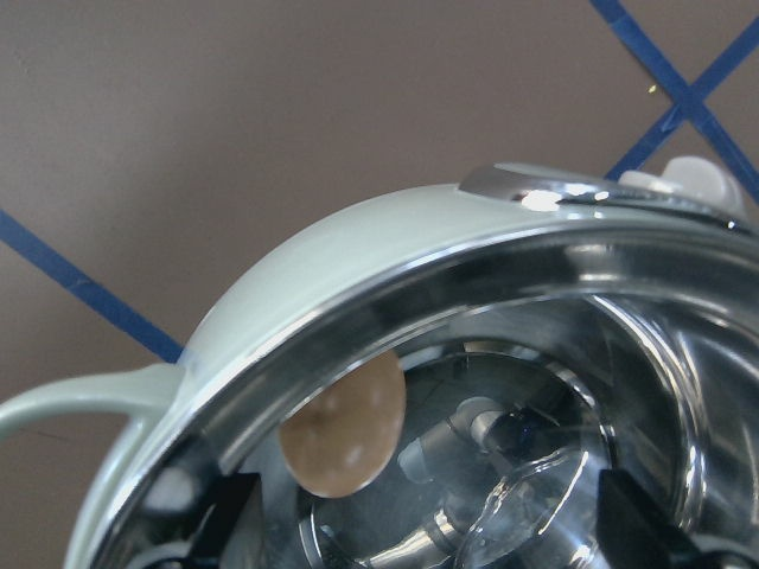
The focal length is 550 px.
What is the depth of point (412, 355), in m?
0.215
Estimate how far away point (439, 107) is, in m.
0.234
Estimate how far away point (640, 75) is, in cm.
24.4
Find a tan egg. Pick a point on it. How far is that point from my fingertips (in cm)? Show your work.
Where the fingertips would meet: at (425, 483), depth ≈ 16.0 cm
Tan egg: at (338, 441), depth ≈ 17.0 cm
Forward = object depth - fingertip depth = 17.0 - 16.0 = 1.0 cm
Right of the fingertips ≈ -2.6 cm
Down from the fingertips ≈ -0.9 cm
Distance = √(forward² + right² + down²) = √(1.0² + (-2.6)² + (-0.9)²) = 2.9 cm
